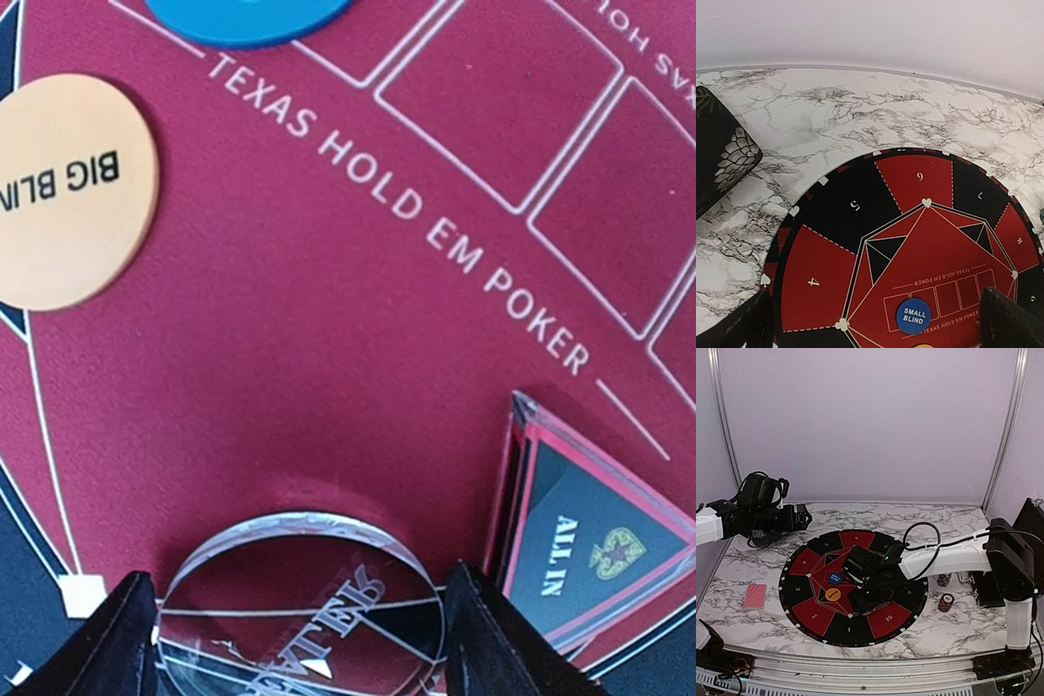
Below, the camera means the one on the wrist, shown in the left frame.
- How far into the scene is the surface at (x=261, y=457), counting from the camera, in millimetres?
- 93 millimetres.
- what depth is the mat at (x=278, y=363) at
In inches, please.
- 3.6 inches.
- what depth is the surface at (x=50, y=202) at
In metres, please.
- 0.082 metres.
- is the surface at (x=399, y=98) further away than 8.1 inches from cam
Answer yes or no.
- No.
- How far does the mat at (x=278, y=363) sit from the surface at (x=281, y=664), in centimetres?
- 5.7 centimetres.
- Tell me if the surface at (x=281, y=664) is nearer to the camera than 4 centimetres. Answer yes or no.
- No.
